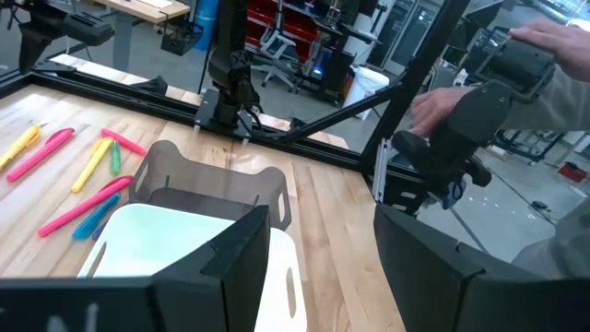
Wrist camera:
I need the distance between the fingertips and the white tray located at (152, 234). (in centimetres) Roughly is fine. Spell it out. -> twenty-eight centimetres
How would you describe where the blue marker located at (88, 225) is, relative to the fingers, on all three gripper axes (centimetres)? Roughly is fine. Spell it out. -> left: twenty-six centimetres, then down: thirteen centimetres, then forward: twenty-two centimetres
